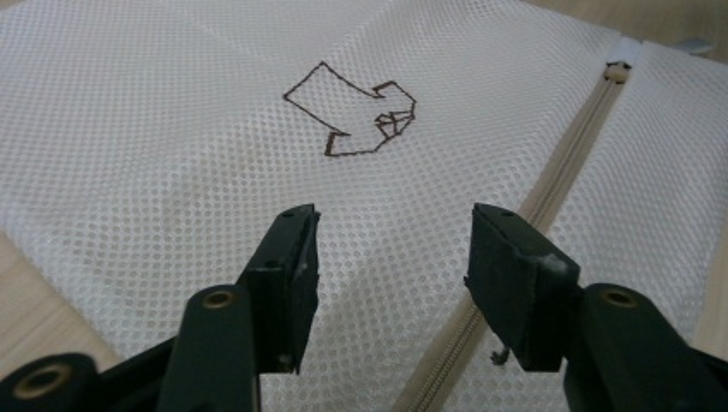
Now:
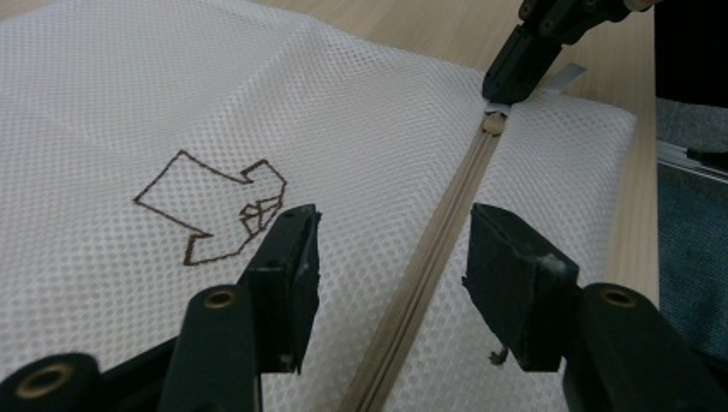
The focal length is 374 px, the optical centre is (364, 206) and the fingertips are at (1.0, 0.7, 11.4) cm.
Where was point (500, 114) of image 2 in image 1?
[623, 65]
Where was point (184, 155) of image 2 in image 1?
[324, 66]
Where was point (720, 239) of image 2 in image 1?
out of view
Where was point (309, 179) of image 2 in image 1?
[437, 101]
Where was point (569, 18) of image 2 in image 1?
out of view
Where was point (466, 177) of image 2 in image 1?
[587, 118]
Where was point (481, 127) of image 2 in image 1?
[604, 75]
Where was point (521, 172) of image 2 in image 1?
[644, 118]
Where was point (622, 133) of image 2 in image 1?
out of view
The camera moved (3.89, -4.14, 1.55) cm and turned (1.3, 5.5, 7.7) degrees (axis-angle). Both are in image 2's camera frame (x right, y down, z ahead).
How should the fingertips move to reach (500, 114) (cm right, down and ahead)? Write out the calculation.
Match in image 1: (623, 65)
Lens distortion: small
Without the rotation = (623, 65) rotated by (-1.3, -5.5, -7.7) degrees = (552, 53)
Disparity in y = 53 - 114 = -61 px
Pixels from centre = 53 - 206 = -153 px
Depth = (focal length · move down - pixels from centre · move ahead) / disparity = (374 · (-4.14) - (-153) · 1.55) / (-61) = (-1548.36 - (-237.15)) / (-61) = -1311.21 / (-61) = 21.5 cm
Right of the camera = (x - centre x) · depth / focal length = (500 - 364) · 21.5 / 374 = 7.8 cm
Down from the camera = (y - centre y) · depth / focal length = (114 - 206) · 21.5 / 374 = -5.3 cm
Offset = (right, down, depth) - fingertips = (7.8, -5.3, 21.5) - (1.0, 0.7, 11.4) = (6.8, -6.0, 10.1) cm
If I closed now, would that point be between the fingertips? no
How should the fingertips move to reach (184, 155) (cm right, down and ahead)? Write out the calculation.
Match in image 1: (324, 66)
Lens distortion: small
Without the rotation = (324, 66) rotated by (-1.3, -5.5, -7.7) degrees = (270, 82)
Disparity in x = 270 - 184 = 86 px
Pixels from centre = 270 - 364 = -94 px
Depth = (focal length · move right - pixels from centre · move ahead) / disparity = (374 · 3.89 - (-94) · 1.55) / 86 = (1454.86 - (-145.7)) / 86 = 1600.56 / 86 = 18.6 cm
Right of the camera = (x - centre x) · depth / focal length = (184 - 364) · 18.6 / 374 = -9.0 cm
Down from the camera = (y - centre y) · depth / focal length = (155 - 206) · 18.6 / 374 = -2.5 cm
Offset = (right, down, depth) - fingertips = (-9.0, -2.5, 18.6) - (1.0, 0.7, 11.4) = (-10.0, -3.2, 7.2) cm
If I closed now, would that point be between the fingertips? no
